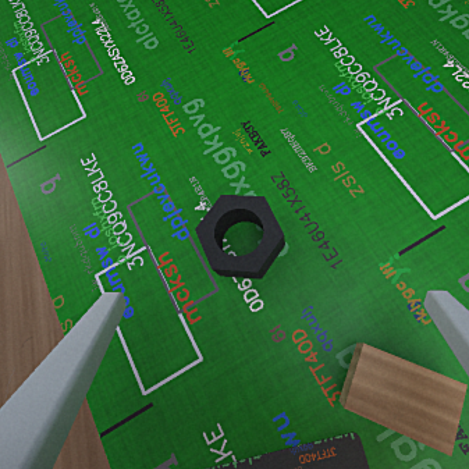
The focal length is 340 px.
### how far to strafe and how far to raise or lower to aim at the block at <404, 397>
Right by 53 mm / down by 45 mm.

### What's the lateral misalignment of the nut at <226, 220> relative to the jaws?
Left by 22 mm.

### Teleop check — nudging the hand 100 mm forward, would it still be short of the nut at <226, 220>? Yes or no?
No.

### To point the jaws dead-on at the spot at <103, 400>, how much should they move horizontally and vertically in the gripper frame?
Left by 83 mm / down by 73 mm.

